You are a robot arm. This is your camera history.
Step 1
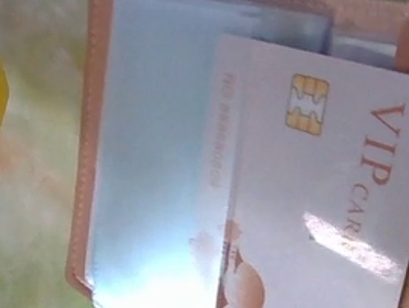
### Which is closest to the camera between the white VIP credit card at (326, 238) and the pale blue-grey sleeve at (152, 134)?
the white VIP credit card

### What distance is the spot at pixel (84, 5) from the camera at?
19.0 cm

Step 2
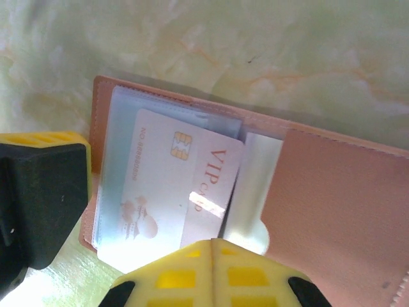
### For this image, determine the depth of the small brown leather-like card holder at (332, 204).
10.0 cm

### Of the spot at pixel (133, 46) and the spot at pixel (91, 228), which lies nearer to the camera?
the spot at pixel (133, 46)

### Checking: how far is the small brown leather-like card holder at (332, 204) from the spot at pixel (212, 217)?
5.3 cm

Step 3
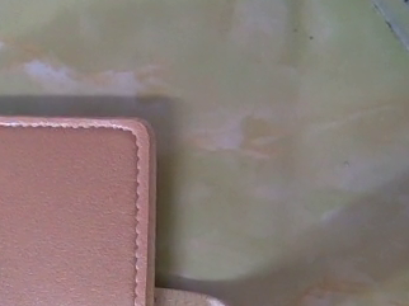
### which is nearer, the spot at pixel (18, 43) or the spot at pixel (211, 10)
the spot at pixel (211, 10)

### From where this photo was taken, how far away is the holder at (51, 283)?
12.3 cm

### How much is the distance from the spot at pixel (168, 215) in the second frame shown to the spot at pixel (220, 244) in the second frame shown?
5.0 cm

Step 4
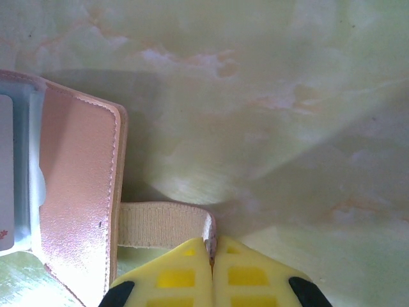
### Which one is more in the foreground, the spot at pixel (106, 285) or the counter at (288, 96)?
the counter at (288, 96)

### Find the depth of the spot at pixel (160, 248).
11.0 cm

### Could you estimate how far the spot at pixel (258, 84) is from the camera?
8.7 cm

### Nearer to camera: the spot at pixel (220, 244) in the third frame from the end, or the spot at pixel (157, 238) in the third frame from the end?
the spot at pixel (220, 244) in the third frame from the end

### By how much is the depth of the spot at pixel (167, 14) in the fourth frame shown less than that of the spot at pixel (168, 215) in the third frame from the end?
3.2 cm

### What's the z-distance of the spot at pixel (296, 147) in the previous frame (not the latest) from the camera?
11.2 cm

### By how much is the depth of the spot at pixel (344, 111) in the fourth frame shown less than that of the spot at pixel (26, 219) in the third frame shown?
4.6 cm

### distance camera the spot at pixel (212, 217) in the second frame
11.9 cm

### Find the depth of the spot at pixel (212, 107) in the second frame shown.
11.5 cm

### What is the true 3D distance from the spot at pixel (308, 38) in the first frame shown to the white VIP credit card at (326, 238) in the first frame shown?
4.4 cm

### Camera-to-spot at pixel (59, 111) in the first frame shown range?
20.5 cm

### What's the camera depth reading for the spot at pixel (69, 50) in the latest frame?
11.8 cm

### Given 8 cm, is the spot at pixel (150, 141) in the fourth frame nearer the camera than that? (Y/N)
N

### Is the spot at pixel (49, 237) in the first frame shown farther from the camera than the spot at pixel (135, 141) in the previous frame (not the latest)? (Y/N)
Y

